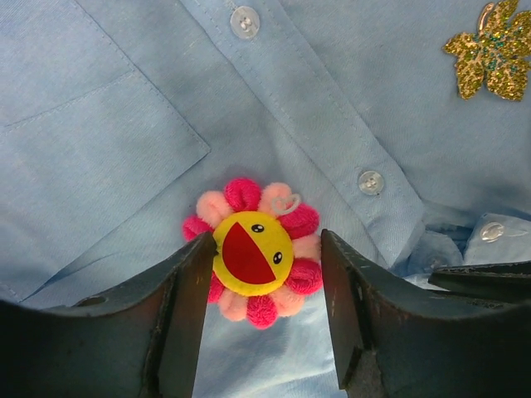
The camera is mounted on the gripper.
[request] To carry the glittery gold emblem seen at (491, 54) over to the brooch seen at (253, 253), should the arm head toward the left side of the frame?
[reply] yes
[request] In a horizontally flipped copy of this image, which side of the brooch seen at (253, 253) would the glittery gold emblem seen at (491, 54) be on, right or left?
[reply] left
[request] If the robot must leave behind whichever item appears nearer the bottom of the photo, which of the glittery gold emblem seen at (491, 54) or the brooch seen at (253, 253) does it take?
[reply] the glittery gold emblem
